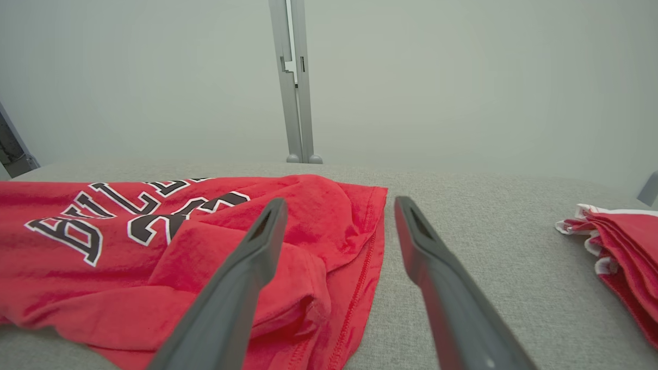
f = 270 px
For this image, determine the depth of the spot at (150, 247). Use cm. Answer: 23
depth from camera for the spot at (62, 140)
Use cm. Answer: 90
When you look at this photo, can you tell me which of the two, the spot at (140, 185) or the spot at (522, 121), is positioned farther away from the camera that took it? Answer: spot at (522, 121)
When you look at this picture and think about how far things are from the camera, which would you say is nearer, the spot at (336, 89) or the spot at (97, 357)? Answer: spot at (97, 357)
